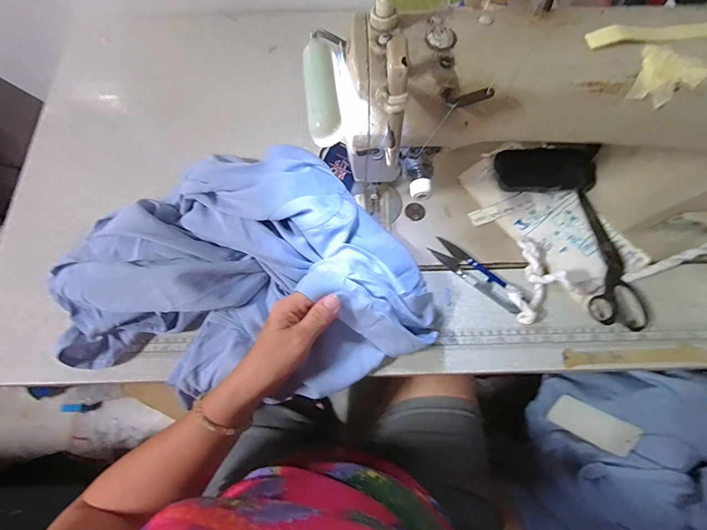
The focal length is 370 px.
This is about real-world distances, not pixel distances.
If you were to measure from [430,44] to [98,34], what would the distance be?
0.57 m

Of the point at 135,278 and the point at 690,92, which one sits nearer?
the point at 690,92

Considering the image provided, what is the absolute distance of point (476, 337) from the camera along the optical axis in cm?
39.6

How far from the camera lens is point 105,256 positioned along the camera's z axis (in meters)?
0.36

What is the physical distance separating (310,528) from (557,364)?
283 millimetres

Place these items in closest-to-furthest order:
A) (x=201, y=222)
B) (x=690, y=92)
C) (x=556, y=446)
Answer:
(x=690, y=92)
(x=201, y=222)
(x=556, y=446)

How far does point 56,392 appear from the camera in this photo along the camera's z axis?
3.525ft

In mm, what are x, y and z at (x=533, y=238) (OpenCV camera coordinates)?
(210, -31, 434)

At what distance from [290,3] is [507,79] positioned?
1.444 feet

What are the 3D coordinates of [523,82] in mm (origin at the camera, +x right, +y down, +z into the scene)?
(114, -122, 247)

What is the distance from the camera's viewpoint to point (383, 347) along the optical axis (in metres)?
0.37

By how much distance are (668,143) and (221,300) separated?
411 mm

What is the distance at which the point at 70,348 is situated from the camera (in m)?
0.38

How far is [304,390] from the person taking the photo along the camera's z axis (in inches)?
14.82

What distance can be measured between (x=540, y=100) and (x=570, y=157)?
0.25 metres

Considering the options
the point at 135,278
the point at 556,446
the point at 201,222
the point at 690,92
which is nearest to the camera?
the point at 690,92

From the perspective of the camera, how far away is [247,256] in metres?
0.38

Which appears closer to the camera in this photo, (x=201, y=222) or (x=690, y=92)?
(x=690, y=92)

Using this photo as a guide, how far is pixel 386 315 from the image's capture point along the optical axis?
353 mm

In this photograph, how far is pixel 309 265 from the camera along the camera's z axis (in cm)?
38.2

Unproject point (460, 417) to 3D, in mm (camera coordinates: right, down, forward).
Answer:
(148, 211, 512)

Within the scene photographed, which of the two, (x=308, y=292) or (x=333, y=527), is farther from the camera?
(x=308, y=292)

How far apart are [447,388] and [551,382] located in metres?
0.20
